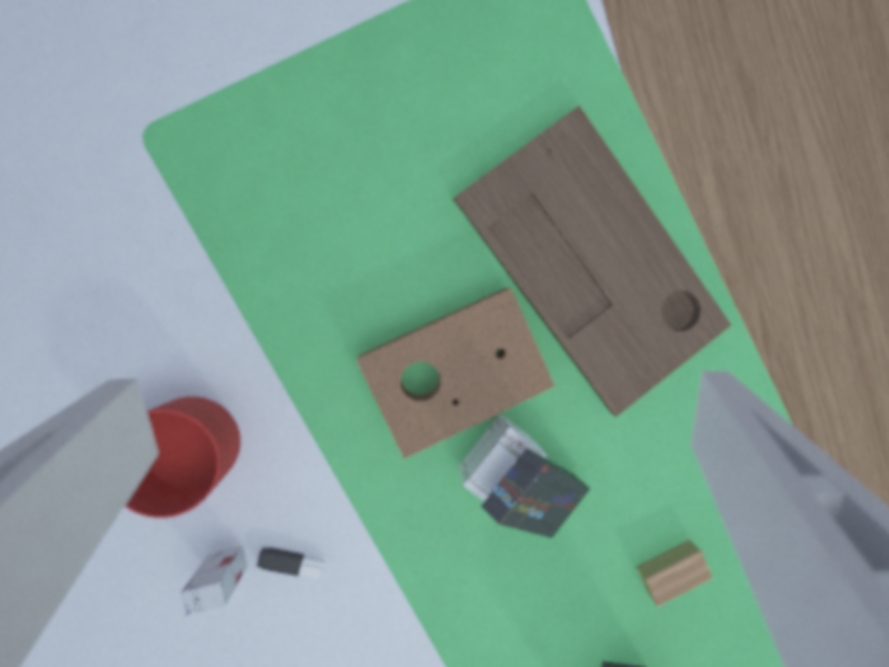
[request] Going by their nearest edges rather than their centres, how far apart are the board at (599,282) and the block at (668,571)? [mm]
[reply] 119
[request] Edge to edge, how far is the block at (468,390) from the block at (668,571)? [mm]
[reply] 164
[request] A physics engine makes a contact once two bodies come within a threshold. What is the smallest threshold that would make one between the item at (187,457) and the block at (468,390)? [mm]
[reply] 96
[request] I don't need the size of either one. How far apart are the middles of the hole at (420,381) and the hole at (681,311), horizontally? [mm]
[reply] 201
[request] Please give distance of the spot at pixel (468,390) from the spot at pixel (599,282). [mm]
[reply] 125
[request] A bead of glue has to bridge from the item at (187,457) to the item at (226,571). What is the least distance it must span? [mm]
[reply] 46
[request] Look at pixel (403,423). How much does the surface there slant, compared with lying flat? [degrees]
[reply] 0
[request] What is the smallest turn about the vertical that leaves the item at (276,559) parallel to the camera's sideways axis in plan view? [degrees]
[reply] 15
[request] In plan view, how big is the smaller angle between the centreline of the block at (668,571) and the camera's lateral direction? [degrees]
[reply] 24
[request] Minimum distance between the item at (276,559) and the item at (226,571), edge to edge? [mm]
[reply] 8
